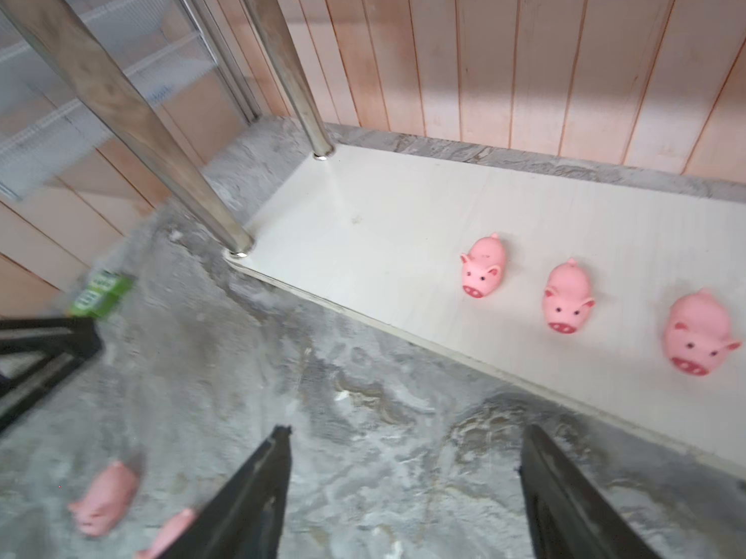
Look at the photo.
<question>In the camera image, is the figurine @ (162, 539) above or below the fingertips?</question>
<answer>The figurine @ (162, 539) appears below the fingertips in the camera image.</answer>
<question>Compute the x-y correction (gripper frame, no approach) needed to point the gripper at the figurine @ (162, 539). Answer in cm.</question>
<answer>Go 19.0 centimeters left and 21.0 centimeters down.</answer>
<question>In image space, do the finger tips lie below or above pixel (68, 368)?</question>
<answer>The finger tips appear below pixel (68, 368) in the photo.</answer>
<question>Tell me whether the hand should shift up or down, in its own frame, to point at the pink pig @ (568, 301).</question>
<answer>Shift down.</answer>
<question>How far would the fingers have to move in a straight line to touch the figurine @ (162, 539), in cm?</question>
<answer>Approximately 29.3 centimeters.</answer>
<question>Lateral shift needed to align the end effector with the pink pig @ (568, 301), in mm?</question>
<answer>108 millimeters right, approximately.</answer>
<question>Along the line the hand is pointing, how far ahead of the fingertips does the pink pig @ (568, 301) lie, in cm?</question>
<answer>13.3 centimeters or so.</answer>
